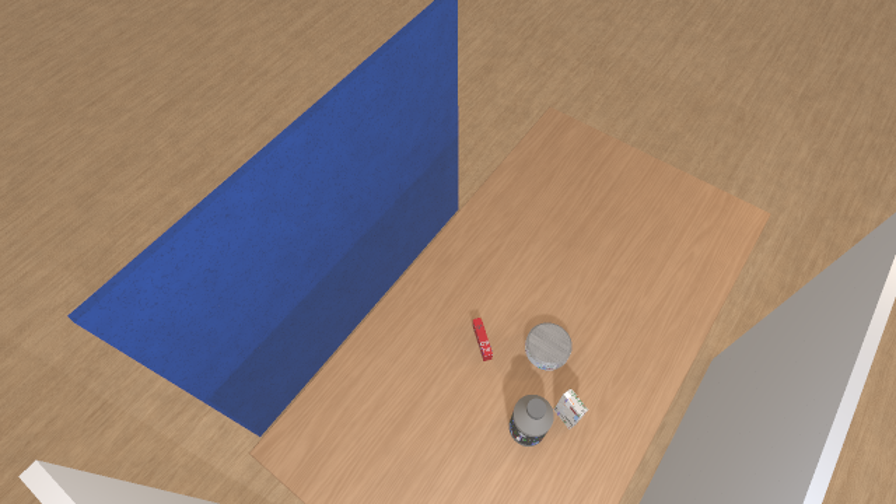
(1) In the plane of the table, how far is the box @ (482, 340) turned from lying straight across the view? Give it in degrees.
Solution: 75°
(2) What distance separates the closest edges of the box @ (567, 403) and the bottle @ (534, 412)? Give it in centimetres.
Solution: 2.6 centimeters
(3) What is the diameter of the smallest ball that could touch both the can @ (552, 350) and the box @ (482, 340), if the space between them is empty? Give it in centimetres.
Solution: 6.5 centimeters
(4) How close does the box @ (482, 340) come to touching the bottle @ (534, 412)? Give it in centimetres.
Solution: 10.6 centimeters
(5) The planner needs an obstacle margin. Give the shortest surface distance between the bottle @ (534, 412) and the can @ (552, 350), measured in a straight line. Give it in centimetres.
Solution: 7.8 centimeters
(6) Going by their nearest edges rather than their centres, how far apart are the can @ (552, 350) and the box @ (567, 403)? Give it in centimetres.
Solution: 6.4 centimeters
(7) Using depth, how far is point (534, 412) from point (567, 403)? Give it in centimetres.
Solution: 8.4 centimeters
